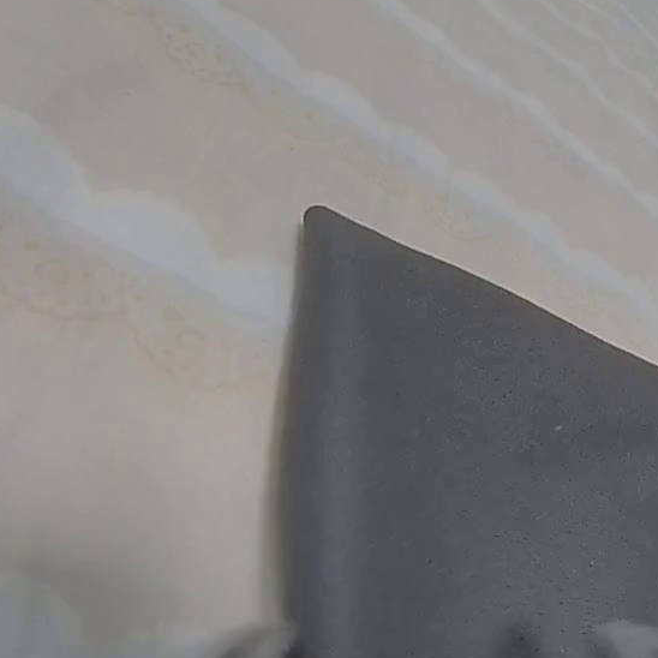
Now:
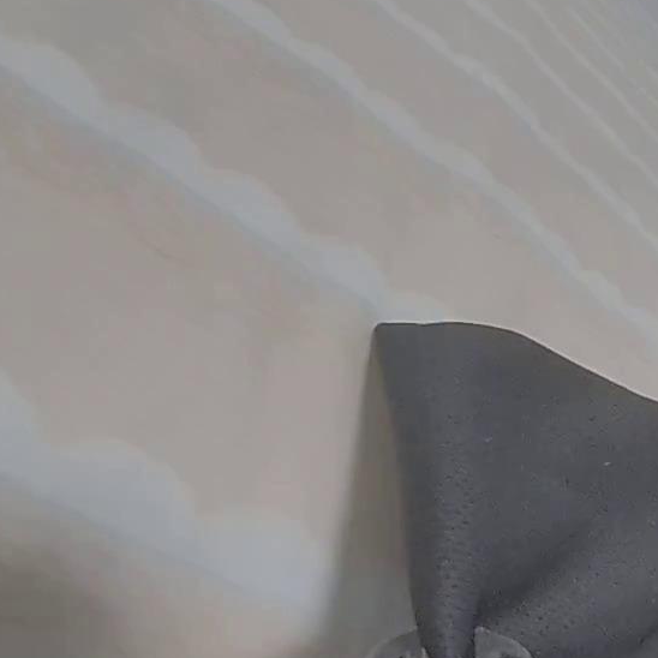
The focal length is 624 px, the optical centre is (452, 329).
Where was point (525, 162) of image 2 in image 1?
out of view
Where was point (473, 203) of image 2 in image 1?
out of view
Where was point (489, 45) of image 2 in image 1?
out of view
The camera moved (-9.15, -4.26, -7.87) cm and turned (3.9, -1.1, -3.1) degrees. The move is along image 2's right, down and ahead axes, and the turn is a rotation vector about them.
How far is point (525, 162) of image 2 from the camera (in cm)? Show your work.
Match in image 1: out of view, so can't triangulate
Depth ≈ 26.4 cm
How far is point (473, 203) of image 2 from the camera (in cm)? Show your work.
Match in image 1: out of view, so can't triangulate
Depth ≈ 21.8 cm
